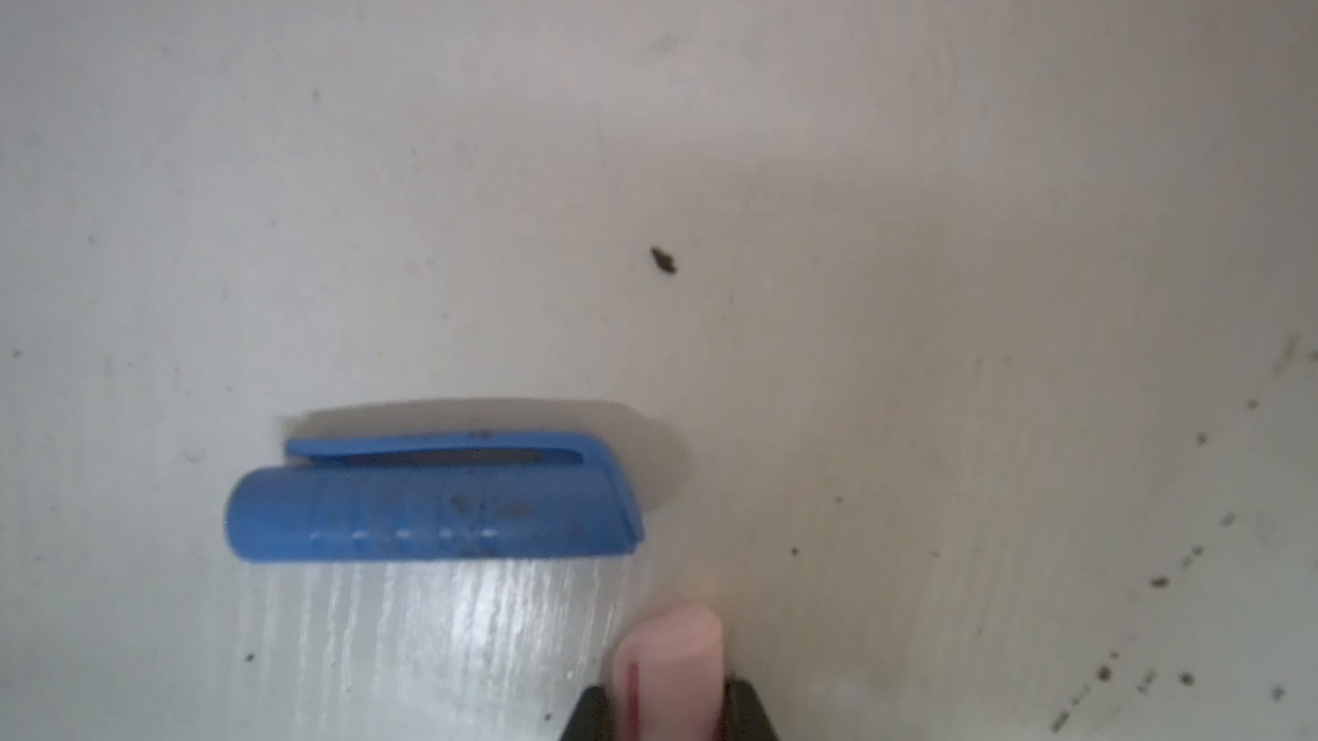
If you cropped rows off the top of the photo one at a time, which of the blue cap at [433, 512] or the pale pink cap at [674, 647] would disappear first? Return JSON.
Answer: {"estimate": "the blue cap"}
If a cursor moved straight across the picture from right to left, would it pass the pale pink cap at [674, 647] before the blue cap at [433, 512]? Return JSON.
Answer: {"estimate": "yes"}
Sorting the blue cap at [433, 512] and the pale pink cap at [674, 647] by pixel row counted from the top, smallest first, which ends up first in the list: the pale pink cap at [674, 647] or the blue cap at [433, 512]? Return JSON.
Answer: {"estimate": "the blue cap"}
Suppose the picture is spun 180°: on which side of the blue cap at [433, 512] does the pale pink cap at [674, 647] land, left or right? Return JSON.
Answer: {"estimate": "left"}
